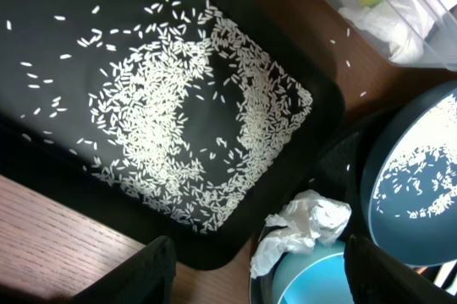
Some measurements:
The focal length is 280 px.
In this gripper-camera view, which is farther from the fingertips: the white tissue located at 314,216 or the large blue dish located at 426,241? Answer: the large blue dish
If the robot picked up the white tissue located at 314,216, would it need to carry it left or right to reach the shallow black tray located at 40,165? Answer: left
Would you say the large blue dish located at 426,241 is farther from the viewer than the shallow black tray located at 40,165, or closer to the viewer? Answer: farther
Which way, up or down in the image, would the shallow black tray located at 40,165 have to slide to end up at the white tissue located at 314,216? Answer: down
